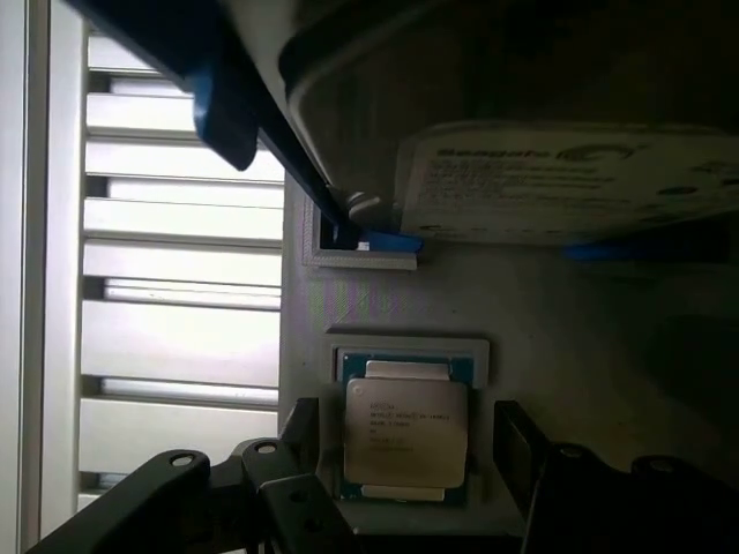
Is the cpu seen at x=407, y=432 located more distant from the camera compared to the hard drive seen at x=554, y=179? yes
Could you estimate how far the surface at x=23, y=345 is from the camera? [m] 0.180
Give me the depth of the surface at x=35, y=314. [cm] 18.1
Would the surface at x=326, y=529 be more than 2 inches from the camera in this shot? yes
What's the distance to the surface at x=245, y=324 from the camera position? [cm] 17.6
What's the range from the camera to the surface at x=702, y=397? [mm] 162
